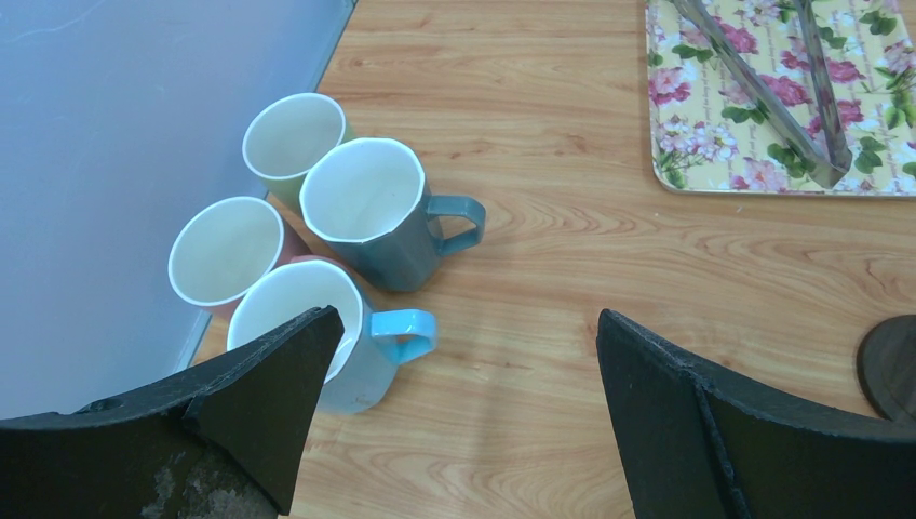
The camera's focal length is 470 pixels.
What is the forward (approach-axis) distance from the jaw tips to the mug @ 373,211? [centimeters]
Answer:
17.7
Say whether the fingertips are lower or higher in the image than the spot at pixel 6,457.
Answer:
Higher.
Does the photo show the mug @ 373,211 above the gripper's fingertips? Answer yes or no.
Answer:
Yes.
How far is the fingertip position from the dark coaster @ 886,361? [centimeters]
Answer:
32.3
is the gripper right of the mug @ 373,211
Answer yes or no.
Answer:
Yes.
